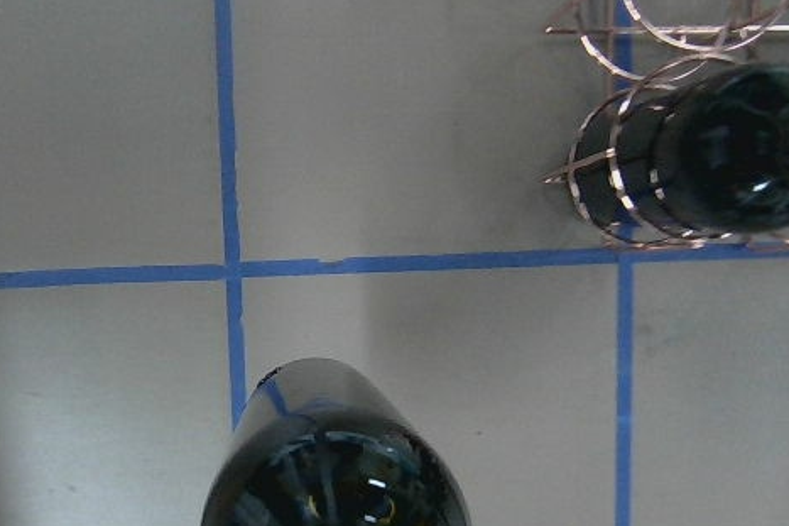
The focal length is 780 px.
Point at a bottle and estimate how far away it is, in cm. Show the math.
Position in the image: (722, 154)
Opposite edges: (699, 84), (705, 233)
Size in pixels = sqrt((705 - 699)^2 + (233 - 84)^2) = 149 px
Real size: about 6.3 cm
Distance = focal length * real size / size in pixels = 780 * 6.3 / 149 = 33.0 cm
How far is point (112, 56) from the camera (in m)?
0.473
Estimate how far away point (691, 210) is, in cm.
33.5
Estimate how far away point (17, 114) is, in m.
0.477
